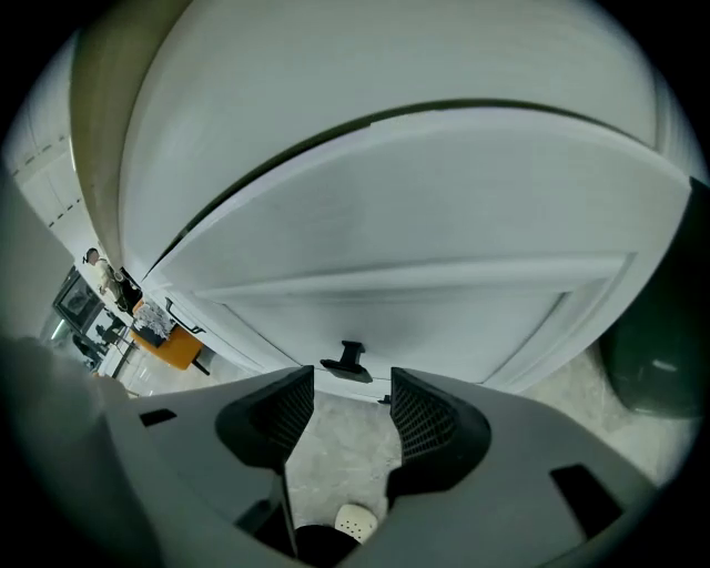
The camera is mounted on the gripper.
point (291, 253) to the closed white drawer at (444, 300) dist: 68 mm
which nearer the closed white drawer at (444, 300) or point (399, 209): point (399, 209)
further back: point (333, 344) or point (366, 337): point (333, 344)
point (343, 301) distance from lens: 83 mm
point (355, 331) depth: 102 mm
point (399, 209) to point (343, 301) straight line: 52 mm
